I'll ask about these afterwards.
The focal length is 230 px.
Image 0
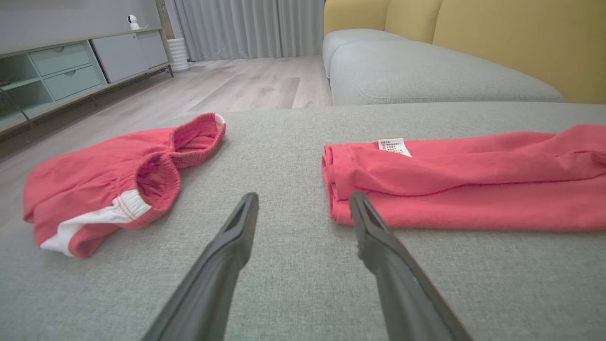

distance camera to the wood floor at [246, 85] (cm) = 204
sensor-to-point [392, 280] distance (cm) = 7
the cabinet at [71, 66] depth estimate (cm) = 145
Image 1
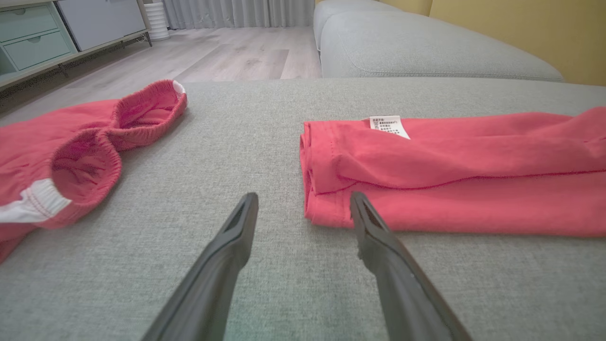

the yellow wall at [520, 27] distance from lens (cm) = 69
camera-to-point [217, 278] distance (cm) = 7
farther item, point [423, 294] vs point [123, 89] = point [123, 89]
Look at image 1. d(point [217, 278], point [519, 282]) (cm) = 15
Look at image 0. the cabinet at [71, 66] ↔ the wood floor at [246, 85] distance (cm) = 120
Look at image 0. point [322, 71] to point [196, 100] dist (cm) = 129
